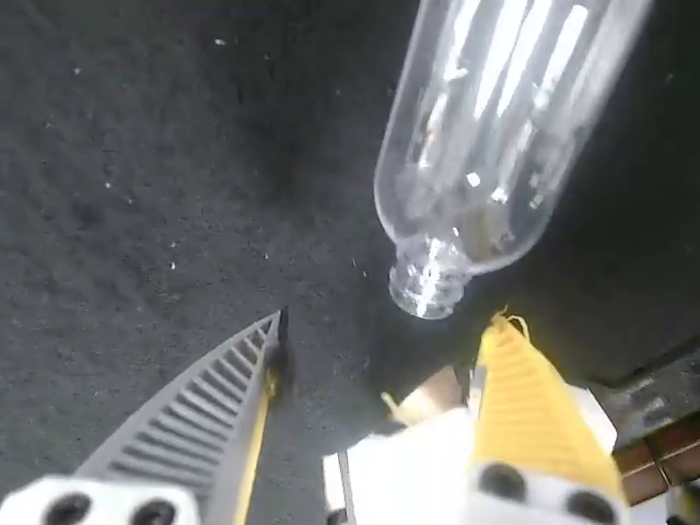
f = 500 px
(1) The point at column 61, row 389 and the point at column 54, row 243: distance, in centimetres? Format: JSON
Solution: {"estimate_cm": 6.0}
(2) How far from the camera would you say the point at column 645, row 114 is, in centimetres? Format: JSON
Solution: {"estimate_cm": 13.8}
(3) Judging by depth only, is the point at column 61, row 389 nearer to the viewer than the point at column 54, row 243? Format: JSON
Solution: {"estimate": false}
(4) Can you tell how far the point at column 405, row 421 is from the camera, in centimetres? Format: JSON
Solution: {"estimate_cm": 18.6}
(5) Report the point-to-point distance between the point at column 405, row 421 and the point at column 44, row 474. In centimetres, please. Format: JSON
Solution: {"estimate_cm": 14.3}
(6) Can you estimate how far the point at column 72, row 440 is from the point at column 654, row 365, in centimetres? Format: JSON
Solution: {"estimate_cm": 22.0}
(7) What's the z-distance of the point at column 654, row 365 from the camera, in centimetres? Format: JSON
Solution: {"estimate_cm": 18.6}
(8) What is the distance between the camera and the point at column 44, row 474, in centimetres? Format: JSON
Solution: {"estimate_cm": 19.5}
